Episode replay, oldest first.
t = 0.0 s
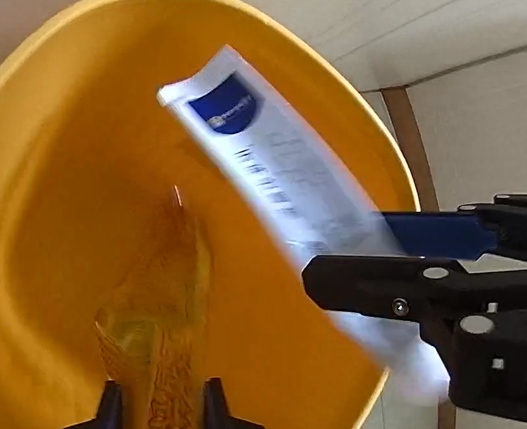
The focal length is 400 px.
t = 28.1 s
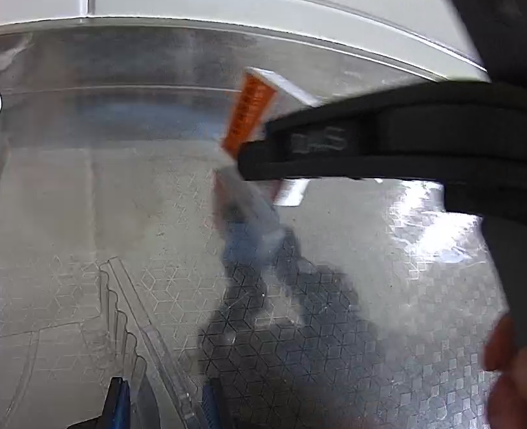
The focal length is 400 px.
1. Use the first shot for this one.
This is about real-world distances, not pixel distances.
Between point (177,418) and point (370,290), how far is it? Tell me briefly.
Straight line: 0.066 meters.
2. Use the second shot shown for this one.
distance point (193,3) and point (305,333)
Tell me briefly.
That's roughly 0.186 meters.
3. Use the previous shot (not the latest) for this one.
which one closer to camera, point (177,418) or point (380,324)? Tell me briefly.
Point (177,418), I think.
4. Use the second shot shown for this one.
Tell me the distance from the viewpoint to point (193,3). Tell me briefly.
The camera is 0.209 meters from point (193,3).
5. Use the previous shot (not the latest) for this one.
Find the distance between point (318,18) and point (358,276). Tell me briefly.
Estimated: 0.238 meters.
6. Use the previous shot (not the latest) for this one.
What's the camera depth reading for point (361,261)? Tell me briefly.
0.122 meters.
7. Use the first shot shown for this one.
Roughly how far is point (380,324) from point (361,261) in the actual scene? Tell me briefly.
~0.024 meters
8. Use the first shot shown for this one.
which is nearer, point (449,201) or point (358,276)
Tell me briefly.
It looks like point (358,276) is nearer.
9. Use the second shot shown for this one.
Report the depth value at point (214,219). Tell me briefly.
It's about 0.180 meters away.
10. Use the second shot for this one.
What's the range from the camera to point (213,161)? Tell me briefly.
That's 0.204 meters.
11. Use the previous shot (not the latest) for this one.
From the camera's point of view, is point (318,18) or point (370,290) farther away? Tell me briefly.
Point (318,18) lies farther out.
